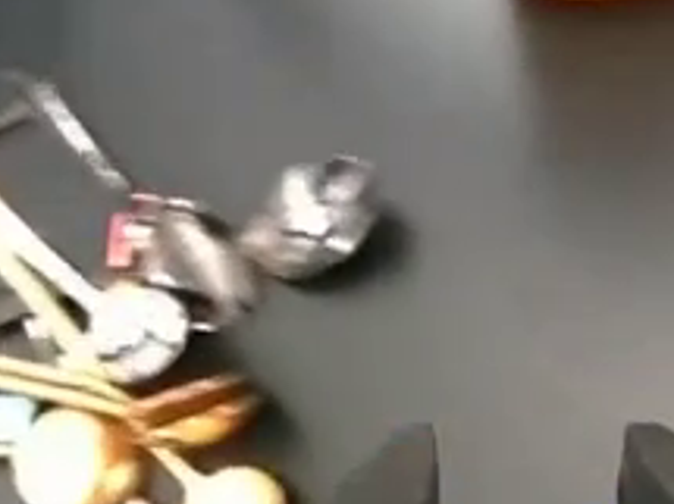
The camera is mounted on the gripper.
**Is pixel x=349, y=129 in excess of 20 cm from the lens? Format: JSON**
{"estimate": true}

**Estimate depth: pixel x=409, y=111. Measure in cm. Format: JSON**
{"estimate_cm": 37.9}

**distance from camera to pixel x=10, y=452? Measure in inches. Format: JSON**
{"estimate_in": 14.5}

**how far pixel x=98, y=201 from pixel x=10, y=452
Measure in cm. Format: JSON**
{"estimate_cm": 10.4}

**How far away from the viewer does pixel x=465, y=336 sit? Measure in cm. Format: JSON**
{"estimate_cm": 33.3}

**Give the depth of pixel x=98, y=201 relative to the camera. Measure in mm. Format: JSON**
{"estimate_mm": 413}

